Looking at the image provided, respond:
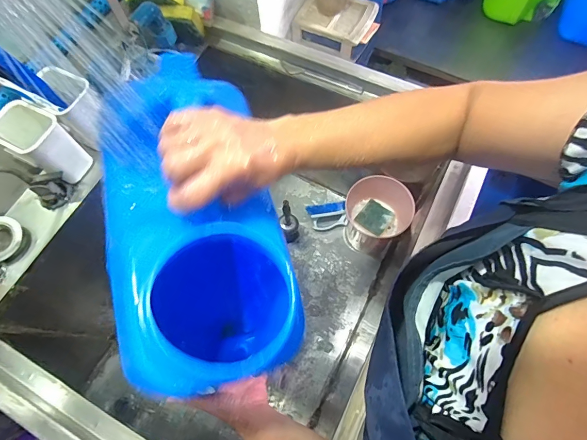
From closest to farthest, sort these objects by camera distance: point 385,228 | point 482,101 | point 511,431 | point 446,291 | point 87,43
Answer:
point 511,431 → point 446,291 → point 482,101 → point 87,43 → point 385,228

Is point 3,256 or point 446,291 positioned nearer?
point 446,291

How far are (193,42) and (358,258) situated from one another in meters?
0.640

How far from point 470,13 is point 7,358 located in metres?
1.362

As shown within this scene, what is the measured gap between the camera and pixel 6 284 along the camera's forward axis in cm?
53.8

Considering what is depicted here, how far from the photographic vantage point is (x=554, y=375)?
7.37 inches

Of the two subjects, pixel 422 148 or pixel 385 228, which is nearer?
pixel 422 148

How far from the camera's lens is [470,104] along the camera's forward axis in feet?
1.094

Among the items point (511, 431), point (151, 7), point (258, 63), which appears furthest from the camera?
point (258, 63)

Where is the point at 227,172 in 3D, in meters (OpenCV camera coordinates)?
(-0.051, -0.037, 0.272)

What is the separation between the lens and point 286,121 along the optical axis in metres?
0.330

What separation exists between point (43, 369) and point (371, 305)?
67.6 centimetres

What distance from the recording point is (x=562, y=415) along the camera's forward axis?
6.85 inches

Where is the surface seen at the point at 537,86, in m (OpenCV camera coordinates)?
(0.202, -0.110, 0.290)

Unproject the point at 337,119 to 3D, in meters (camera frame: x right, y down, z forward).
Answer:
(0.042, -0.095, 0.332)

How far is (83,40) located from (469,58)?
104.0 centimetres

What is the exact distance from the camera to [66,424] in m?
0.451

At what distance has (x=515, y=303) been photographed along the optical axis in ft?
0.732

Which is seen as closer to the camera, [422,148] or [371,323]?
[422,148]

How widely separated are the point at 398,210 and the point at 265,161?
2.145 ft

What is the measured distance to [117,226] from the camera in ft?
1.079

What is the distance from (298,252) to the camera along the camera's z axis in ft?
3.124

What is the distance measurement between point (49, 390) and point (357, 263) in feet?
2.265
